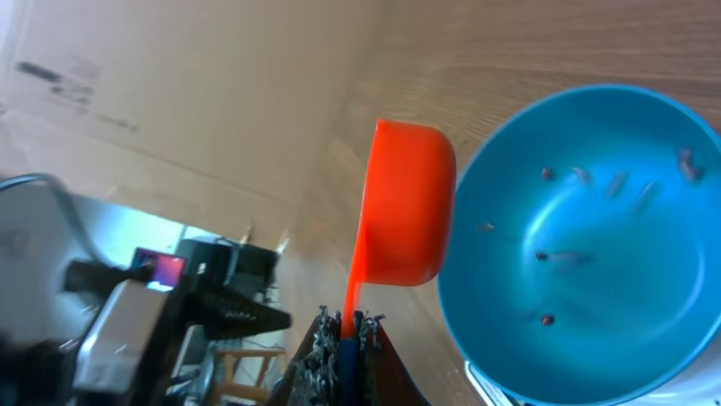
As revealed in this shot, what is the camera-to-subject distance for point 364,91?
85.5 centimetres

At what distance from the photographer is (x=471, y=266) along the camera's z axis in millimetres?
269

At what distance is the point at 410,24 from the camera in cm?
74.0

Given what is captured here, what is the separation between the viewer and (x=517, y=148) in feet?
0.822

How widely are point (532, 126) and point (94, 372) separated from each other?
0.285 meters

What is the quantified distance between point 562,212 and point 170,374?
0.285 meters

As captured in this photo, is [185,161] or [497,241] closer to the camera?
[497,241]

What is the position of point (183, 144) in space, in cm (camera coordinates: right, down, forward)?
(-41.5, -13.4, 86.5)

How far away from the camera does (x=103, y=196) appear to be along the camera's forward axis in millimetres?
850

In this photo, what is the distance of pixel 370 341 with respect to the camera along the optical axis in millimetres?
75

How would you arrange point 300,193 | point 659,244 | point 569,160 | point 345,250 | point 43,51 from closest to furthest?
point 659,244 → point 569,160 → point 345,250 → point 43,51 → point 300,193

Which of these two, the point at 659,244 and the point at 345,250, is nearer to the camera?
the point at 659,244

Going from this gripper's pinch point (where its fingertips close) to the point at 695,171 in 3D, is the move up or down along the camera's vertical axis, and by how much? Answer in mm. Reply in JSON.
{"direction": "up", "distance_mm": 49}

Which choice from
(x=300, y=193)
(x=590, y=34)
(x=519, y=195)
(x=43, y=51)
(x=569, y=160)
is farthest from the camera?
(x=300, y=193)

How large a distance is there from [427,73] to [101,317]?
1.824 feet

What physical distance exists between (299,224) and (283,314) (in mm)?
690

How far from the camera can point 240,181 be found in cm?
94.6

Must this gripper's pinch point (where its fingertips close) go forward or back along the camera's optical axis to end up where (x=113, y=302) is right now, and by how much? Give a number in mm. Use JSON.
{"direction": "forward", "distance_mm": 86}

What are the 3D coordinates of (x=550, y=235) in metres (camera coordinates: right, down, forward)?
(0.138, 0.024, 0.260)

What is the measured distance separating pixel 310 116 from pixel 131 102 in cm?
40.2

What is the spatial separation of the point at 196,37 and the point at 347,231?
538mm

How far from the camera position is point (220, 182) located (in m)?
0.929

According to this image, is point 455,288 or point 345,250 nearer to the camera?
point 455,288

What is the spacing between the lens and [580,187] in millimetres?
245

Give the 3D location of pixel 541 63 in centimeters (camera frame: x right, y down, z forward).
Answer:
(19.1, -14.3, 37.8)

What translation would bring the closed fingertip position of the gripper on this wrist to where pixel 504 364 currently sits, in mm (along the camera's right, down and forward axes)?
(85, 60, 116)

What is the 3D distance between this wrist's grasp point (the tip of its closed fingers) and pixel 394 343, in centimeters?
37.9
